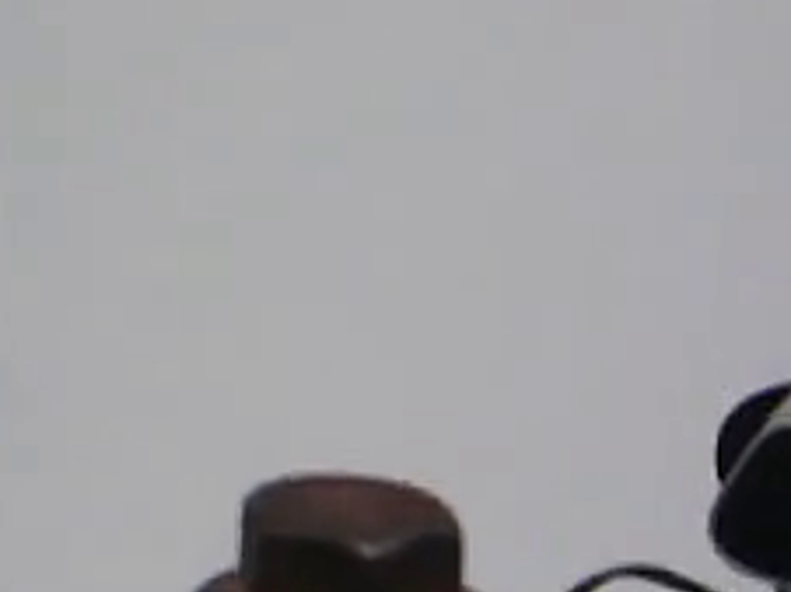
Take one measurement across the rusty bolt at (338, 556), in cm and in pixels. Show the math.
True size: about 1.4 cm
Edges: (239, 556), (460, 556)
Size in pixels = 460 - 239 = 221 px
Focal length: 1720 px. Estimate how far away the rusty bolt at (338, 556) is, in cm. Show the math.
Distance from the camera = focal length * true size / size in pixels = 1720 * 1.4 / 221 = 10.9 cm
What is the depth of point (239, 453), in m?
0.680
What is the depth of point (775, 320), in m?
0.600
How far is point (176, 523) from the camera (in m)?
0.697
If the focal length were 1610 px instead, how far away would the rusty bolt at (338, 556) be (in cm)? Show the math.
Distance from the camera = focal length * true size / size in pixels = 1610 * 1.4 / 221 = 10.2 cm
